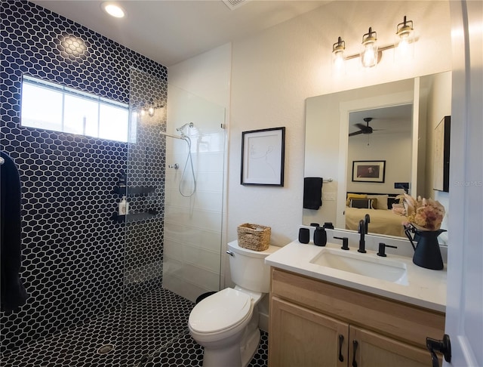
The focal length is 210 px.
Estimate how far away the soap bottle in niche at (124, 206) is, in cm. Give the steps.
Edge pixels: (123, 196), (123, 215)
True span ≈ 19.5 cm
Apparent span = 215 − 196 = 19 px
Depth = focal length × true span ÷ apparent span = 210 × 19.5 ÷ 19 = 215.5 cm
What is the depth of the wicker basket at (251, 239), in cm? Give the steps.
Edge pixels: (237, 236), (271, 236)
True span ≈ 28.1 cm
Apparent span = 271 − 237 = 34 px
Depth = focal length × true span ÷ apparent span = 210 × 28.1 ÷ 34 = 173.6 cm
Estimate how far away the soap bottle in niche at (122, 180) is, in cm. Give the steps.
Edge pixels: (123, 171), (121, 188)
True span ≈ 18.1 cm
Apparent span = √((123 − 121)² + (188 − 171)²) = 17 px
Depth = focal length × true span ÷ apparent span = 210 × 18.1 ÷ 17 = 223.6 cm
